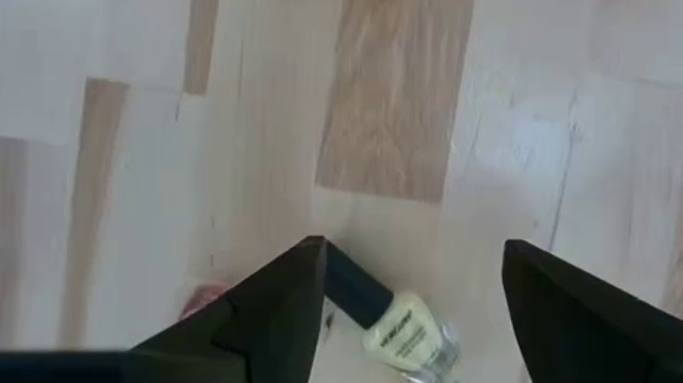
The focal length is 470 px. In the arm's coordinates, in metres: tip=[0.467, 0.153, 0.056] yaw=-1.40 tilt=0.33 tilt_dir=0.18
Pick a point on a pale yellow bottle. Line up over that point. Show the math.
Pale yellow bottle: pixel (398, 332)
Going straight down, the gripper lands at: (402, 226)
Offset right in the picture ≈ -0.002 m
Offset up in the picture ≈ -0.035 m
Picture right, in the arm's axes = (cos(yaw), sin(yaw)) = (cos(-1.40), sin(-1.40)) = (0.170, -0.985)
Picture up, in the arm's axes = (-sin(yaw), cos(yaw)) = (0.985, 0.170)
Move = offset right × picture right + offset up × picture up = -0.002 × (0.170, -0.985) + (-0.035) × (0.985, 0.170) = (-0.035, -0.004) m
Target = tip + move = (0.467, 0.153) + (-0.035, -0.004) = (0.432, 0.149) m
Length of the move = √((-0.035)² + (-0.004)²) = 0.035 m
Lined up already (within 0.02 m)? 0.035 ≥ 0.02, so no
